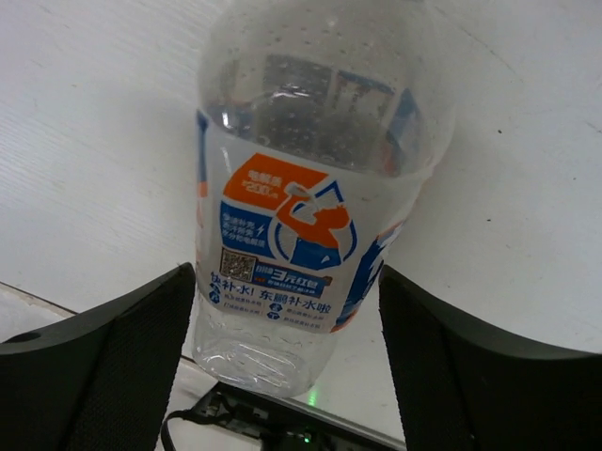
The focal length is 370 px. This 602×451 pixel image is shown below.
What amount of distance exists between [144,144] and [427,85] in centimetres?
12.1

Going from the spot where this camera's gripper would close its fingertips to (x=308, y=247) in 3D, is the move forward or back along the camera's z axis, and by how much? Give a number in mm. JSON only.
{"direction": "back", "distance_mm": 49}

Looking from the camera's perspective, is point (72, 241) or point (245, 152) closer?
point (245, 152)

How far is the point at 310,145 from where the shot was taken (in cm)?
8.5

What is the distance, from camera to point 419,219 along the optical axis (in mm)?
169

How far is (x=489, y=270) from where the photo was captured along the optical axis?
0.183 m

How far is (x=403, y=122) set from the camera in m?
0.136

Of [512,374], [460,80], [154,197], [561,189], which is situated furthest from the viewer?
[154,197]

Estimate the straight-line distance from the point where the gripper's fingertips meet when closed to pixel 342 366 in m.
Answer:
0.153

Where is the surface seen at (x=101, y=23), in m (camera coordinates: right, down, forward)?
(-0.073, -0.075, 0.132)

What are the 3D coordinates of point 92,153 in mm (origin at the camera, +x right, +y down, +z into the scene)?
(-99, -37, 174)

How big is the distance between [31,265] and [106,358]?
21.9 centimetres

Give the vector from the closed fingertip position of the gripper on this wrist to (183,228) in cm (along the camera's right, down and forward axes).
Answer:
(-5.7, -1.8, 4.9)

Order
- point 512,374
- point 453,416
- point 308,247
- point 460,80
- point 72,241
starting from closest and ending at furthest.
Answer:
1. point 512,374
2. point 453,416
3. point 308,247
4. point 460,80
5. point 72,241

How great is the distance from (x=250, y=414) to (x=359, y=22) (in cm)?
34.9

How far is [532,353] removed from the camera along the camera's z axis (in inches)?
2.40

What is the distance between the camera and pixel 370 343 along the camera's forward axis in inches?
9.62

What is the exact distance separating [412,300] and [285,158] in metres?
0.054

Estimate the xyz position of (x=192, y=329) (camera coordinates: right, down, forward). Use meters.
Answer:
(-0.080, 0.072, 0.271)

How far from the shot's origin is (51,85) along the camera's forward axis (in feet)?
0.501

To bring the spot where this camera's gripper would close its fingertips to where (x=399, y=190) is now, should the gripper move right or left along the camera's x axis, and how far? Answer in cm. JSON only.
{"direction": "right", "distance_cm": 3.0}

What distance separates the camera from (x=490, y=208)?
0.519 feet

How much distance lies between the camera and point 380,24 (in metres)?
0.118

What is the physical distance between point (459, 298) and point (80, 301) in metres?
0.261

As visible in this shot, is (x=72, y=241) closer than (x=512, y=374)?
No

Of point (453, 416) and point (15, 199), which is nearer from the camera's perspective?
point (453, 416)

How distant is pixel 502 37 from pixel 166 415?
16.70 inches
